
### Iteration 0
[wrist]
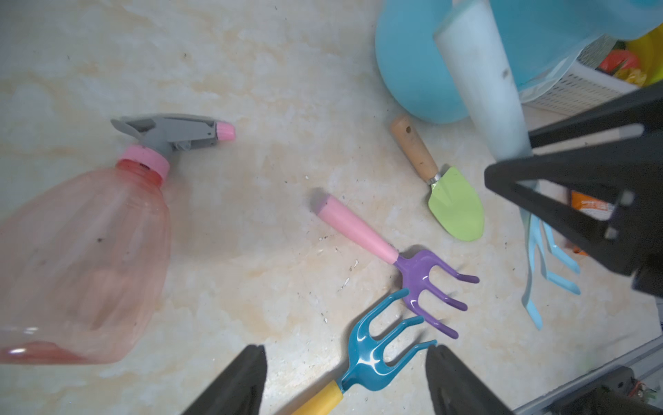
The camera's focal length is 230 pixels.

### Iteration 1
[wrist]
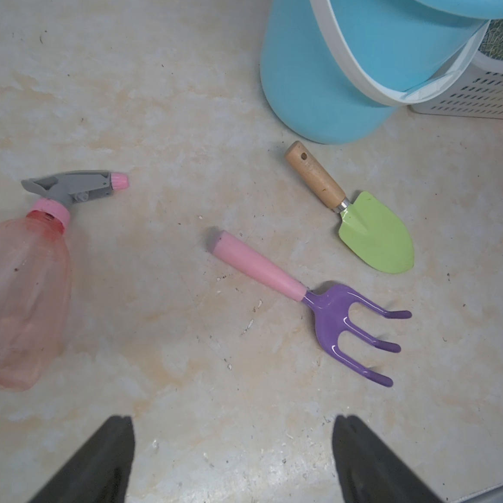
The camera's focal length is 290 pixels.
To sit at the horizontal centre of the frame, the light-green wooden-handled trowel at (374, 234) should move left.
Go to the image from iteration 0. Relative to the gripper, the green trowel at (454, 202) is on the right.
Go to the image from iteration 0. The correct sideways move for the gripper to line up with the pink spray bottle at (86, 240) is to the left.
